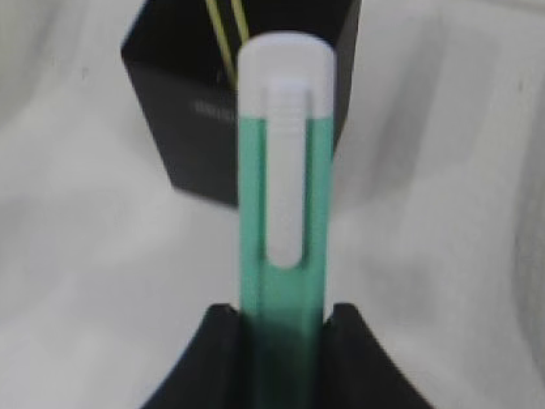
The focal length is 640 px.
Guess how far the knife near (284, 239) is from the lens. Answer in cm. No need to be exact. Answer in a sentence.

It's roughly 10 cm from the lens.

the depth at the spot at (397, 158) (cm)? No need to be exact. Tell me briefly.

Around 32 cm.

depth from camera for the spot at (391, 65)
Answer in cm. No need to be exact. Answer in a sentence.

I'd say 35 cm.

